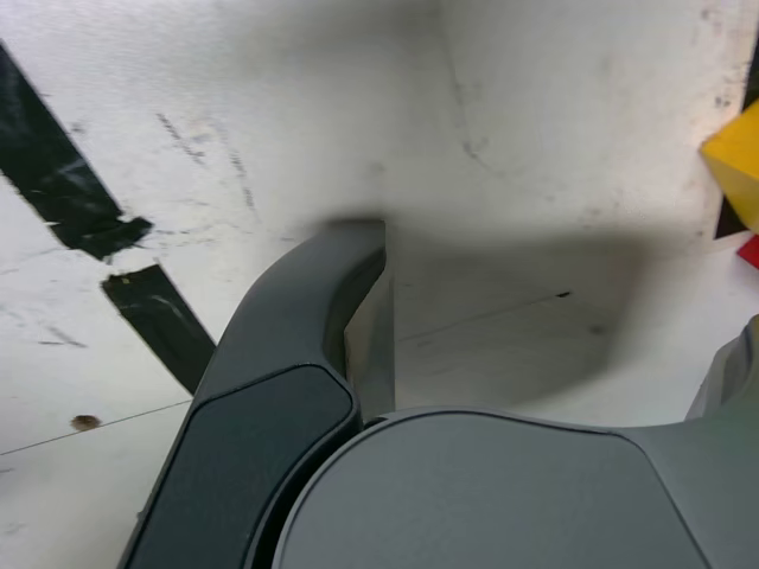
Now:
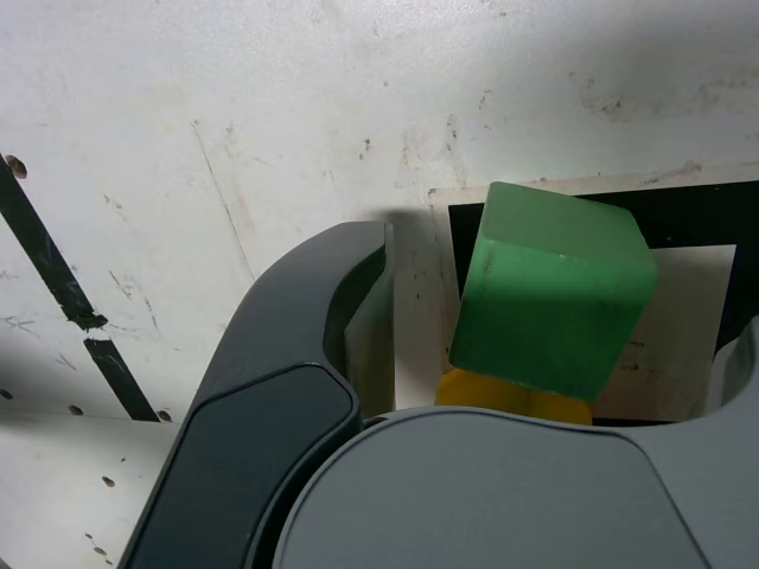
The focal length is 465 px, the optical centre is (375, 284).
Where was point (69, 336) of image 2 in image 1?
[70, 282]
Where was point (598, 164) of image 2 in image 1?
out of view
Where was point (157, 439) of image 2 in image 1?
hidden
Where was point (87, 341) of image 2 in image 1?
[108, 283]
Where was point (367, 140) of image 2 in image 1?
out of view
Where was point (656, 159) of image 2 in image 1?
out of view
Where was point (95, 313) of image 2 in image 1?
[125, 218]
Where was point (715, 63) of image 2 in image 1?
out of view
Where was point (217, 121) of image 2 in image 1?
out of view
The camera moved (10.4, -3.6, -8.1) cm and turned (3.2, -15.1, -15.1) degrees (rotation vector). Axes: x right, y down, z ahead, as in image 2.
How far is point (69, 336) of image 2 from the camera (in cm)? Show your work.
Match in image 1: (70, 282)
Lens distortion: small
With the camera's turn undone = (70, 282) rotated by (-3.2, 15.1, 15.1) degrees = (228, 252)
Parallax in x = 228 - 69 = 159 px
Pixels from centre = 228 - 375 = -147 px
Depth = (focal length * move right - pixels from centre * move ahead) / parallax = (465 * 10.4 - (-147) * (-8.1)) / 159 = (4836 - 1190.7) / 159 = 3645.3 / 159 = 22.9 cm
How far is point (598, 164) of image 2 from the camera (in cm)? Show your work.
Match in image 1: out of view, so can't triangulate
Estimated depth: about 12.4 cm
